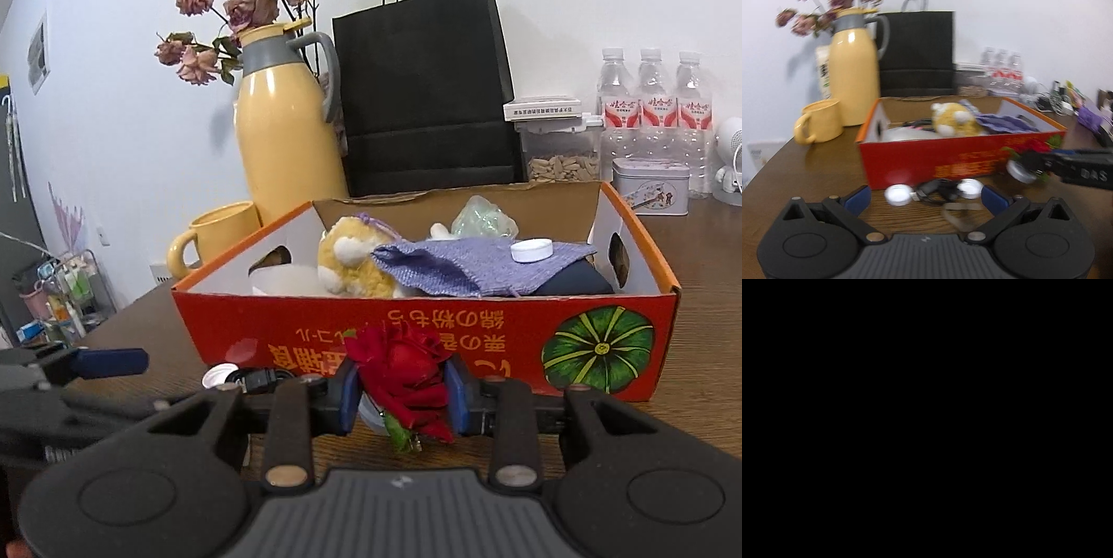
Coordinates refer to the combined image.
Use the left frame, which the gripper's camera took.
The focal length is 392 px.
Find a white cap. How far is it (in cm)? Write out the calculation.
Pixel: (530, 251)
Endpoints: (511, 253), (553, 248)
Size in the image = √((553 - 511)² + (253 - 248)²) = 42 px
Real size ≈ 2.9 cm
Depth = focal length × real size / size in the image = 392 × 2.9 / 42 = 27.1 cm
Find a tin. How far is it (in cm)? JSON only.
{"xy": [650, 186], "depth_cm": 42.0}
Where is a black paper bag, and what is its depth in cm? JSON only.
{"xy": [424, 88], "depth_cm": 51.3}
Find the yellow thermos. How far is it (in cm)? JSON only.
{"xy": [288, 141], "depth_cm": 46.7}
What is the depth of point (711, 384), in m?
0.173
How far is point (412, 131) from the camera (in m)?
0.543
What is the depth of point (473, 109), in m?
0.493
